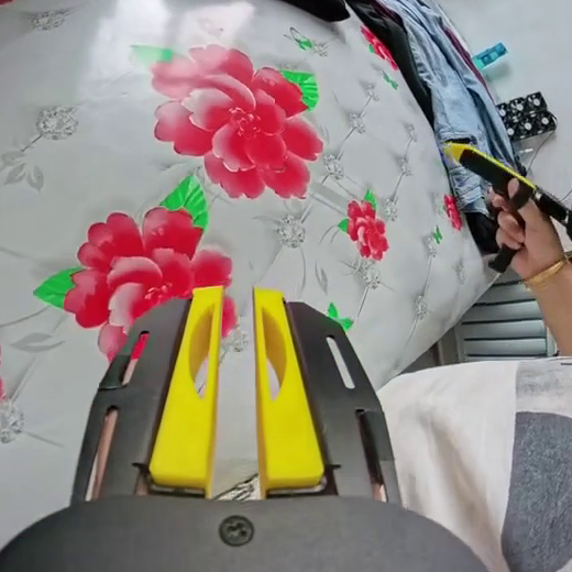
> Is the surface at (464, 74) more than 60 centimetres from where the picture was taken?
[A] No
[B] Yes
[B] Yes
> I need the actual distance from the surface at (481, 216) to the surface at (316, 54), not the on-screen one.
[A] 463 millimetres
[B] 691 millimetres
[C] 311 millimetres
[B] 691 millimetres
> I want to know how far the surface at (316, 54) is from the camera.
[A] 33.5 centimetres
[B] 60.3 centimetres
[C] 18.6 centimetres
[B] 60.3 centimetres
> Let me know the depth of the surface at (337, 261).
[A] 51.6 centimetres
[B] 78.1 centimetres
[A] 51.6 centimetres
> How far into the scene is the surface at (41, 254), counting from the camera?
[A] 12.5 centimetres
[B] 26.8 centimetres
[B] 26.8 centimetres
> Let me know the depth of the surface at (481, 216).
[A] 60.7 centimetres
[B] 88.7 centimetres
[B] 88.7 centimetres
